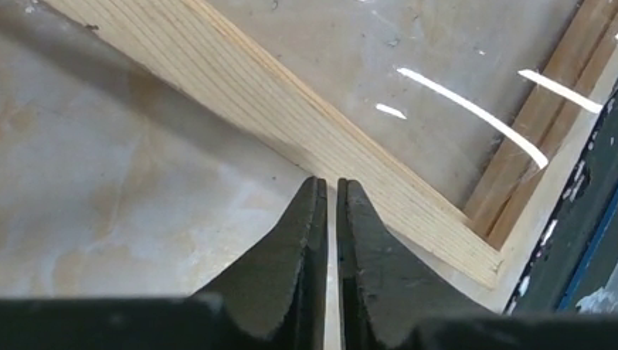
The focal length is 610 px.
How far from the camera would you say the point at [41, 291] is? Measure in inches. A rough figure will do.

6 inches

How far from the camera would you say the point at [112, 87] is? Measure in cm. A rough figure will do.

14 centimetres

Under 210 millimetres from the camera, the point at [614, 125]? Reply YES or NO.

NO

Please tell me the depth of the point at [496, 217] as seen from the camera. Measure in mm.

265 millimetres

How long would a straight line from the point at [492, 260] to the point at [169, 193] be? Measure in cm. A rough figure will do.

15 centimetres

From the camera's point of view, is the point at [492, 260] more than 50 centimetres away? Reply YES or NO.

NO

